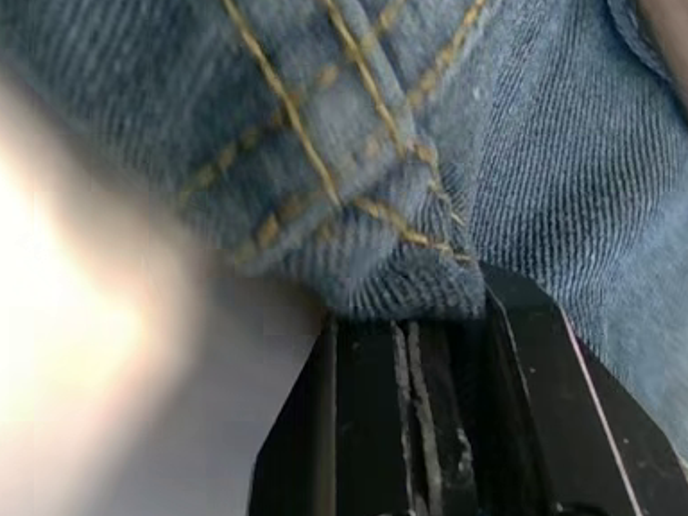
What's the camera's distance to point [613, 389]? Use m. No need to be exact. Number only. 0.07
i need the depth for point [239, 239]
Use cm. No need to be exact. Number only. 7
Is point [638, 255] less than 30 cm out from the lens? Yes
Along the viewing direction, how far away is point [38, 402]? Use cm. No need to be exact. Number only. 8
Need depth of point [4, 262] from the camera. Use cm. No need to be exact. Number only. 7
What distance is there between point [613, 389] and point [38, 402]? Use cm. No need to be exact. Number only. 6
